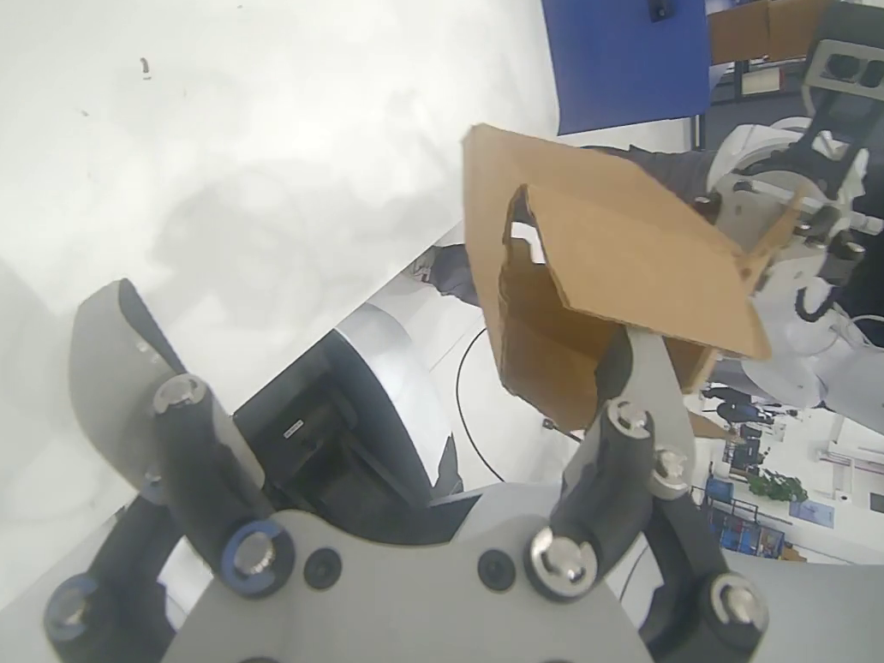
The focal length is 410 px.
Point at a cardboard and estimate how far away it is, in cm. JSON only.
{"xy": [777, 30], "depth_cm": 57.7}
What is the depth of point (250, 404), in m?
0.690
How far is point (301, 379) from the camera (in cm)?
76.3
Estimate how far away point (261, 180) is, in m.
0.283
